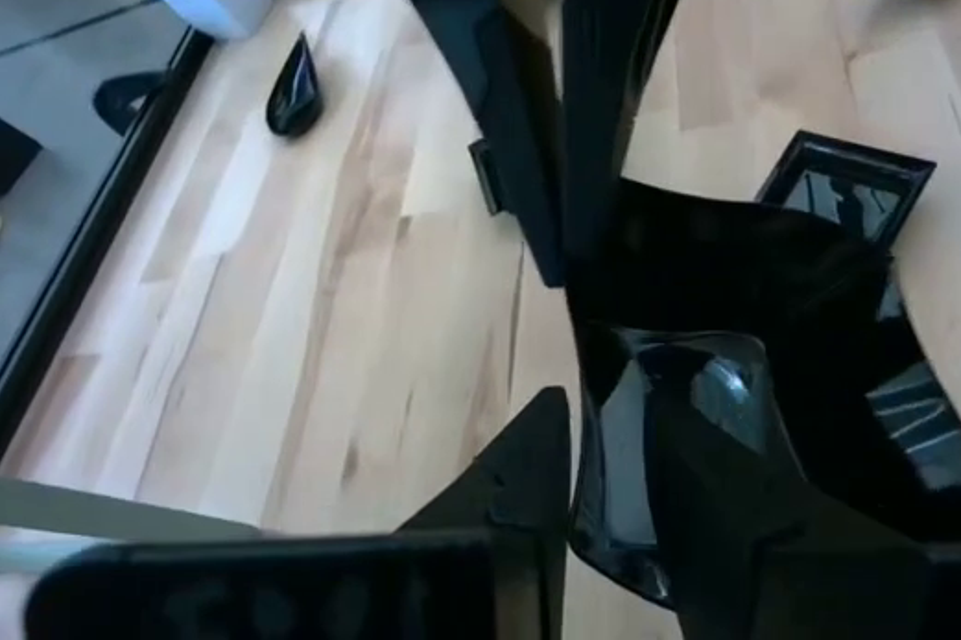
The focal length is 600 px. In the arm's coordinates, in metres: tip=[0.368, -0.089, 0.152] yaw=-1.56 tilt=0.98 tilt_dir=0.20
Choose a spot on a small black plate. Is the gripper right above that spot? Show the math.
Small black plate: pixel (838, 179)
Going straight down, the gripper lands at: (693, 573)
Error right in the image ≈ 0.088 m
Error up in the image ≈ 0.157 m
Image right, in the arm's axes = (cos(yaw), sin(yaw)) = (cos(-1.56), sin(-1.56)) = (0.011, -1.000)
Image up, in the arm's axes = (-sin(yaw), cos(yaw)) = (1.000, 0.011)
Move = error right * image right + error up * image up = 0.088 * (0.011, -1.000) + 0.157 * (1.000, 0.011) = (0.158, -0.086) m
Goal = tip + move = (0.368, -0.089) + (0.158, -0.086) = (0.526, -0.175) m
Distance to move = sqrt(0.158^2 + (-0.086)^2) = 0.180 m
Lined up (within 0.02 m)? 0.180 >= 0.02, so no
